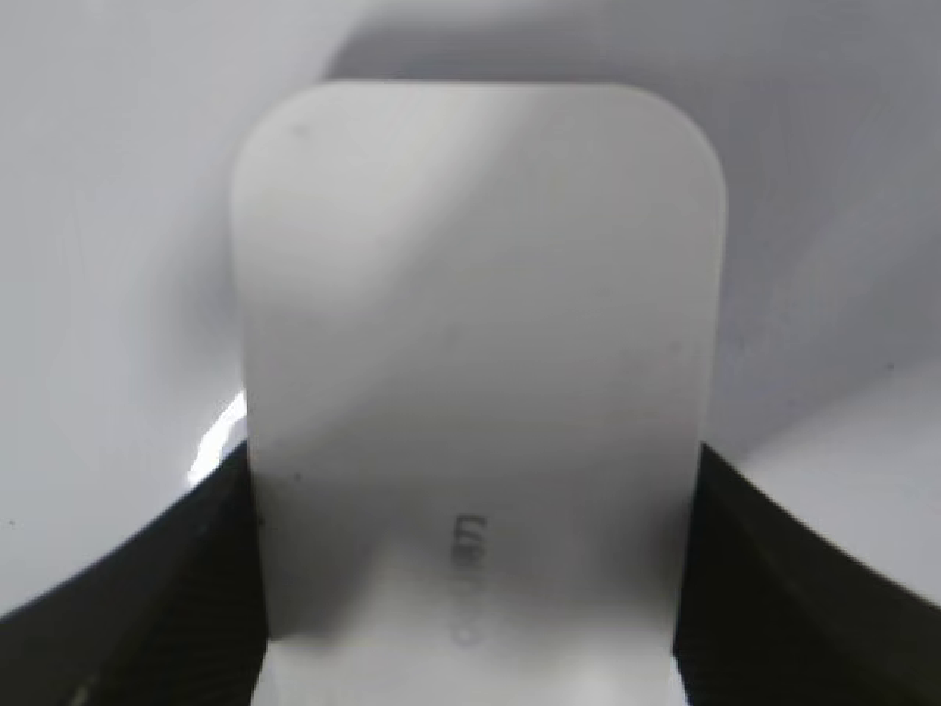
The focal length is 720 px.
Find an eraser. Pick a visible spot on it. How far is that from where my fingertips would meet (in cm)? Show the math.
Where the fingertips would meet: pixel (466, 477), depth ≈ 12.1 cm
Eraser: pixel (478, 369), depth ≈ 9.3 cm
Forward = object depth - fingertip depth = 9.3 - 12.1 = -2.8 cm
Right of the fingertips ≈ 0.2 cm
Down from the fingertips ≈ -2.0 cm
Distance = sqrt(forward^2 + right^2 + down^2) = sqrt((-2.8)^2 + 0.2^2 + (-2.0)^2) = 3.4 cm
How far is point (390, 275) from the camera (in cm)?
9.1
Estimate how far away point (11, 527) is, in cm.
18.1
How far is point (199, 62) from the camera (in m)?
0.14
